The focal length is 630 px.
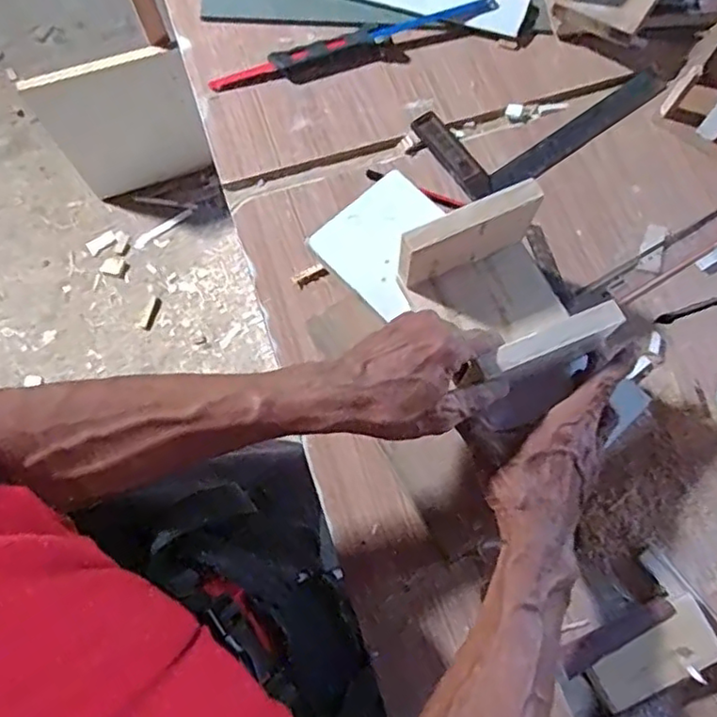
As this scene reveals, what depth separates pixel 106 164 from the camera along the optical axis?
151.0cm

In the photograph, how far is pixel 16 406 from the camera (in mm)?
341

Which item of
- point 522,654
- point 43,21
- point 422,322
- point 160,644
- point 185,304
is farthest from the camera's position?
point 43,21

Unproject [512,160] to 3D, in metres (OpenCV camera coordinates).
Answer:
(0.153, -0.197, 0.619)

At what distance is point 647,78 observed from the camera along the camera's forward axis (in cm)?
64.8

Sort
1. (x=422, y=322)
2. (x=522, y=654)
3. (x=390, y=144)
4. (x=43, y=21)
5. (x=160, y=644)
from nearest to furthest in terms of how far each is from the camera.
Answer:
1. (x=160, y=644)
2. (x=522, y=654)
3. (x=422, y=322)
4. (x=390, y=144)
5. (x=43, y=21)

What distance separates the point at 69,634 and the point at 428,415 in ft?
0.744

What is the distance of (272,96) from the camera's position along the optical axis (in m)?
0.646

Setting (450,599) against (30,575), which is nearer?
(30,575)

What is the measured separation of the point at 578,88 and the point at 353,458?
1.475 feet

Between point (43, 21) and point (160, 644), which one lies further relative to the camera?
point (43, 21)

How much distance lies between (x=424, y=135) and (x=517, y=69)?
0.428 ft

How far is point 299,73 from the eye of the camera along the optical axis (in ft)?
2.136

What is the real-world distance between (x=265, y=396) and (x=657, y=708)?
389mm

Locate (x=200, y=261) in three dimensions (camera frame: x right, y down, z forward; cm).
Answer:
(-35.0, -21.7, 141.4)

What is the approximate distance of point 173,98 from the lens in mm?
1433

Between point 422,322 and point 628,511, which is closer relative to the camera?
point 422,322

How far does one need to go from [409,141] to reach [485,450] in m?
0.335

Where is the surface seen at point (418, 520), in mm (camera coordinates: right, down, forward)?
(49, 133, 510)

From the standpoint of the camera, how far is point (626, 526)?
0.508 meters

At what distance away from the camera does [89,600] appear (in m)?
0.273

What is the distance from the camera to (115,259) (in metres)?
1.435

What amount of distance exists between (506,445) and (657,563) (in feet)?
0.582
